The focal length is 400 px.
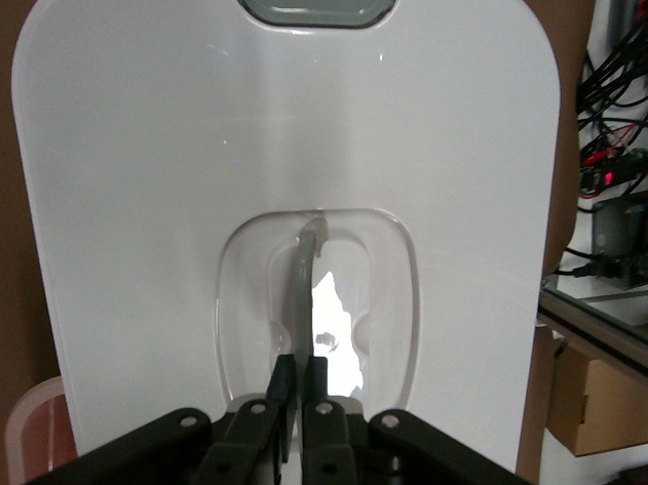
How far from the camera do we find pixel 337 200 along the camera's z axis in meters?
0.202

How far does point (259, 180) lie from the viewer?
7.58 inches

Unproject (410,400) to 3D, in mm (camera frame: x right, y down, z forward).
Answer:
(52, 96, 238)

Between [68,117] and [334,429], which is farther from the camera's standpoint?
[68,117]

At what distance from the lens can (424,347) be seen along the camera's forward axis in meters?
0.231

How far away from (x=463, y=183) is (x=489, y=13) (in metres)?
0.081

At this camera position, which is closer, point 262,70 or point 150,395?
point 262,70

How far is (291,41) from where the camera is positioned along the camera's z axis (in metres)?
0.178

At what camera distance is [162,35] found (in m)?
0.172

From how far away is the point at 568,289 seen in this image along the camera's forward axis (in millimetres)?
586

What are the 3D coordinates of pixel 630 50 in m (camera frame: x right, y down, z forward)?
(0.371, -0.233, 0.478)

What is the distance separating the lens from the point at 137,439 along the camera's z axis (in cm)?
10.3

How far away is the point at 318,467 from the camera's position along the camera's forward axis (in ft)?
0.281

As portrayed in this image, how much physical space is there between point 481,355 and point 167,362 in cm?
18.0

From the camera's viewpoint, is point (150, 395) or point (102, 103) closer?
point (102, 103)

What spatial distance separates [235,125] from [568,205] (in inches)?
20.63

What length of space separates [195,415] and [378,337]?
5.12 inches
